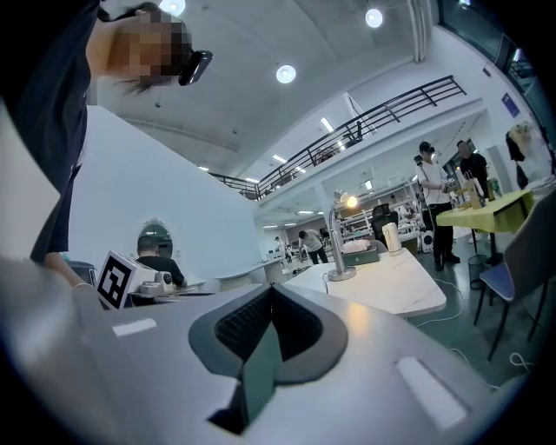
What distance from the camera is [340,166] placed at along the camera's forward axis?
298.4cm

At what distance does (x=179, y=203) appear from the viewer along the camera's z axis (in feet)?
5.472

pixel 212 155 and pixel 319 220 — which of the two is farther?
pixel 319 220

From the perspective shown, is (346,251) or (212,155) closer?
(346,251)

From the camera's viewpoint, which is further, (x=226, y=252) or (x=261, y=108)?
(x=261, y=108)

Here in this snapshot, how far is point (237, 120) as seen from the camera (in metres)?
4.389

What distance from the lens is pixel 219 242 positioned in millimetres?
2004

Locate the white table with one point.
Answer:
(395, 282)

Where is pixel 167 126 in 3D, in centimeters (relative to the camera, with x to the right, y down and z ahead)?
(-410.4, -351.6, 353.0)

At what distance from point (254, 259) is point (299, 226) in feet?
20.193

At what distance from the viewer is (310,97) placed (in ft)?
10.825

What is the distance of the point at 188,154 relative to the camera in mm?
5206

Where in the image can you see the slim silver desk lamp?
(338,254)

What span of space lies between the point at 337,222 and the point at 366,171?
192.6 centimetres

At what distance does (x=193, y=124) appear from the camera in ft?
13.050

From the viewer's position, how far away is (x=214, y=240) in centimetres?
194.4

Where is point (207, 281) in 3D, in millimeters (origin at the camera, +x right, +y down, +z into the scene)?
(-968, 894, 1657)

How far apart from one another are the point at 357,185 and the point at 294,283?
4.790 metres

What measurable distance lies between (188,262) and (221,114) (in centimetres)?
516.0
